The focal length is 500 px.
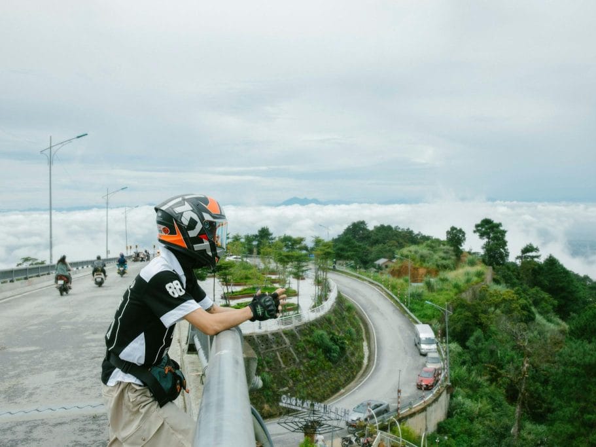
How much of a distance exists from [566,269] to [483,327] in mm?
36759

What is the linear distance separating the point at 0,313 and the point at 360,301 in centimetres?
4606

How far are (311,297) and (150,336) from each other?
42938 mm

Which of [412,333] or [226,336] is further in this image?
[412,333]

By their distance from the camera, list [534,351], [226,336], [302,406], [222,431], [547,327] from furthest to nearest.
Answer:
1. [547,327]
2. [534,351]
3. [302,406]
4. [226,336]
5. [222,431]

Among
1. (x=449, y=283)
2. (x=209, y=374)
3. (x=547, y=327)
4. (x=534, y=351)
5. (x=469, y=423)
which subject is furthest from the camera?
(x=449, y=283)

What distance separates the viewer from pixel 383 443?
2533cm

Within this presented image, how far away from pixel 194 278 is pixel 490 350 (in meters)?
45.4

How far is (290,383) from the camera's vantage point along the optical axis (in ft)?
96.3

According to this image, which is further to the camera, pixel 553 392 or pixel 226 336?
pixel 553 392

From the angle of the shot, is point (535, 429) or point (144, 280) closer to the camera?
point (144, 280)

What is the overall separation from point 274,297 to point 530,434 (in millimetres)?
36530

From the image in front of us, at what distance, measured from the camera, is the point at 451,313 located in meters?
50.4

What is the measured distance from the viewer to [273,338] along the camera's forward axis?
99.7 feet

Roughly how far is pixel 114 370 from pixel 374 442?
23622 mm

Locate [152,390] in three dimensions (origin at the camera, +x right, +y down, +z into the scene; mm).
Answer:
(-784, 902, 2735)

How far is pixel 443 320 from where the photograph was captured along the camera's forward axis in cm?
5196

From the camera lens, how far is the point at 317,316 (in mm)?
36234

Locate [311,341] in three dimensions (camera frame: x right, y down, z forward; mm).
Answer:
(862, 7748, 33146)

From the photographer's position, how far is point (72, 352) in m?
7.58

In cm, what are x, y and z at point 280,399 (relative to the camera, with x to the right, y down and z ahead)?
(-94, 974, 2790)

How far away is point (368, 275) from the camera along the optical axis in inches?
2828

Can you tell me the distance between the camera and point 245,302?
3538 centimetres
